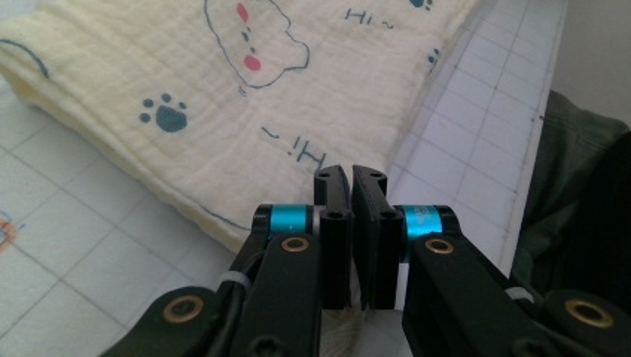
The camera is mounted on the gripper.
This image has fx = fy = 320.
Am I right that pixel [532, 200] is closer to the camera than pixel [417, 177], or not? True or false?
false
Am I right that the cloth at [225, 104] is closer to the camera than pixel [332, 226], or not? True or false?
false
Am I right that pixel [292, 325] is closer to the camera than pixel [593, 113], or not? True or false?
true
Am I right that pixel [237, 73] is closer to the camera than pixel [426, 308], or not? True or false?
false
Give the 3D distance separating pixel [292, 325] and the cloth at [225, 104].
about 10.4cm
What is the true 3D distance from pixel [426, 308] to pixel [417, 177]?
about 7.8cm
